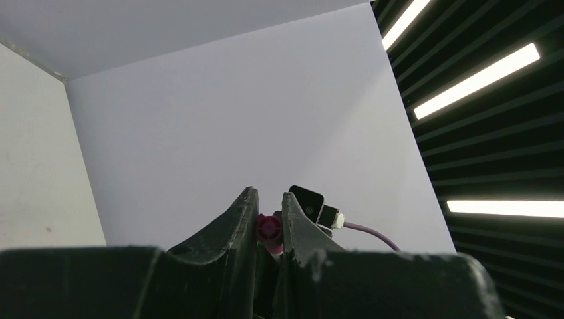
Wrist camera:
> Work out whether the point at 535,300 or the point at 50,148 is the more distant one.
The point at 535,300.
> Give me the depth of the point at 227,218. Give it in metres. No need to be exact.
0.10 metres.
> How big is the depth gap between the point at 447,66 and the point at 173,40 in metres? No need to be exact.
1.32 metres.
